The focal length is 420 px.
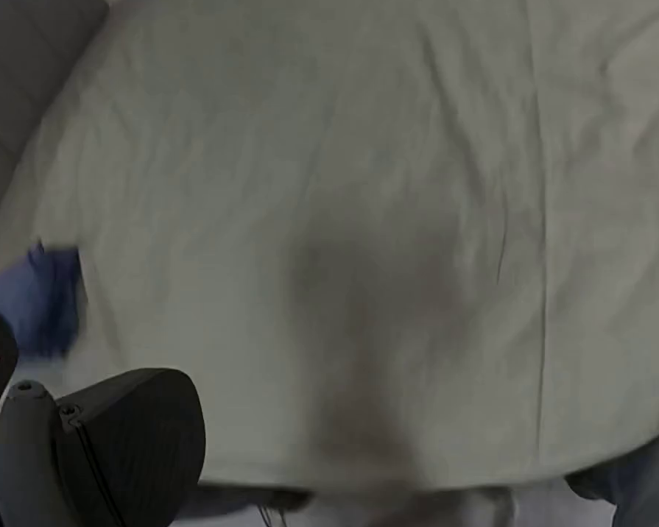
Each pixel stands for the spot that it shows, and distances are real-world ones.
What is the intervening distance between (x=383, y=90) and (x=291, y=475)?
1.198 ft

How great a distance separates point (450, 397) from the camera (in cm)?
28.2

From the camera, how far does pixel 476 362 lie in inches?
11.09

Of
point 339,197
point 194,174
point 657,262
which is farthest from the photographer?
point 194,174

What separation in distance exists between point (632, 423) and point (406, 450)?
0.156 metres

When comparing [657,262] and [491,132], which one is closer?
[657,262]

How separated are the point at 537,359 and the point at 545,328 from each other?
0.075 feet

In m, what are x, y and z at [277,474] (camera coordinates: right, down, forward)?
(-0.048, 0.167, 0.313)

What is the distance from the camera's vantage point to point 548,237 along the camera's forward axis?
0.285m

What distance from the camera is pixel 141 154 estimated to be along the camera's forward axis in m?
0.528

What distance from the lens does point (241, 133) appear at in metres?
0.461

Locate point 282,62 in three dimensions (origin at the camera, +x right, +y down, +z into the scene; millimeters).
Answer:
(-68, -245, 483)

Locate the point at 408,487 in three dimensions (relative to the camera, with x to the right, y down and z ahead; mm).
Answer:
(45, 162, 274)

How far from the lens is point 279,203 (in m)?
0.400

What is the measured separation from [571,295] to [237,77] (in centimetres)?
46.5

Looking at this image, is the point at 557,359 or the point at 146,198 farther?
the point at 146,198

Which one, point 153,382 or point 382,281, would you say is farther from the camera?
point 382,281

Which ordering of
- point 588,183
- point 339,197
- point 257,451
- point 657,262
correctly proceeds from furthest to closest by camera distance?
point 339,197 → point 257,451 → point 588,183 → point 657,262

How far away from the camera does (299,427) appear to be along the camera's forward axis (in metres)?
0.319

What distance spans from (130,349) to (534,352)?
377 mm

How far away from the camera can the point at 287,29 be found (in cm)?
51.2

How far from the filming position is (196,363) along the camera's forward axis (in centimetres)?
37.4

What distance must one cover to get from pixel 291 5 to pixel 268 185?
1.043ft
